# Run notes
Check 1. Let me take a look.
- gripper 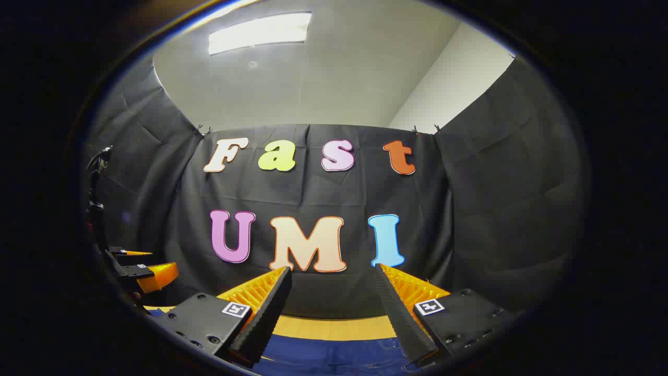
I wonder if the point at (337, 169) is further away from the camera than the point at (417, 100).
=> No.
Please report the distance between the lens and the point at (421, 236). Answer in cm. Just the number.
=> 72
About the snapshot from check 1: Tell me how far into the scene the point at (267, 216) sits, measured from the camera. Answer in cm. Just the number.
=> 72
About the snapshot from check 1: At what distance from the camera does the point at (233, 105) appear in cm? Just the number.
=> 158
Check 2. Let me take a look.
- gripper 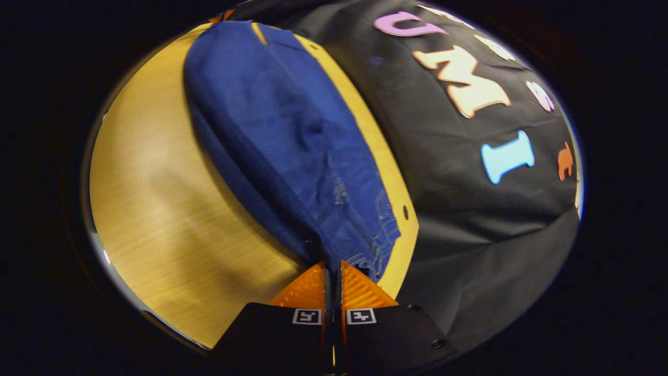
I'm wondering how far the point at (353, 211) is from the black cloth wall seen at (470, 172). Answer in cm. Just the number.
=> 51
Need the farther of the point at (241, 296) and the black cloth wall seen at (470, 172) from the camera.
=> black cloth wall seen at (470, 172)
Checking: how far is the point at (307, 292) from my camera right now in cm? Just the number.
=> 8
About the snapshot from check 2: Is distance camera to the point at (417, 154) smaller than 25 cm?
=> No.
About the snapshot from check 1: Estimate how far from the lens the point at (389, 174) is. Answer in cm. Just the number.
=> 85
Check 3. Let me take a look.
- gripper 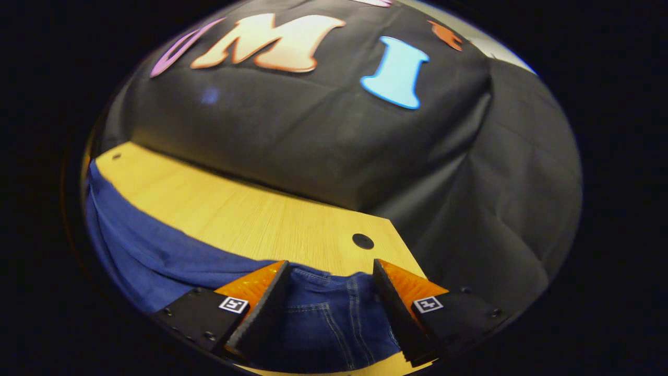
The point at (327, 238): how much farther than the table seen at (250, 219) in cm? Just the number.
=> 4
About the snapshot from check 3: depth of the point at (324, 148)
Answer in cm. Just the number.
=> 35
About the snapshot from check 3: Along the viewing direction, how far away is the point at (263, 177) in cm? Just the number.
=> 37
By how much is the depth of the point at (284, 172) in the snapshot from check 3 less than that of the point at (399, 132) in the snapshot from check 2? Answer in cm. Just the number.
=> 18
